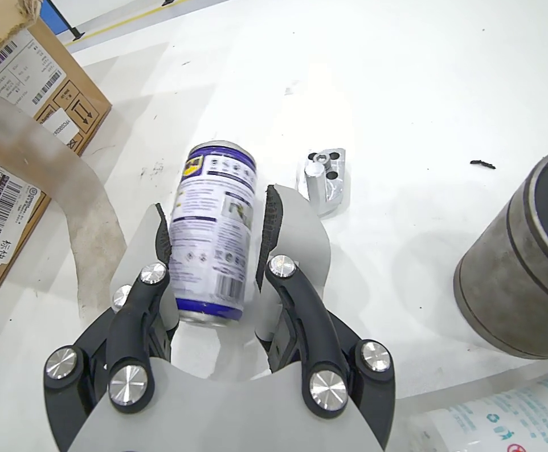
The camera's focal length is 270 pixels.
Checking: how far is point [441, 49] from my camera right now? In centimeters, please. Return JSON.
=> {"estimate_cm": 20.5}
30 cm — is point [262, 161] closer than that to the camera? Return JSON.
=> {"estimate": true}
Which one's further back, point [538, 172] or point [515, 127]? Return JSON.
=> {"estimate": "point [515, 127]"}
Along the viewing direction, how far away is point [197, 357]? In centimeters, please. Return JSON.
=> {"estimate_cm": 14.7}
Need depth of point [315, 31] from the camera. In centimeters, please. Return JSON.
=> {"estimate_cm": 26.0}
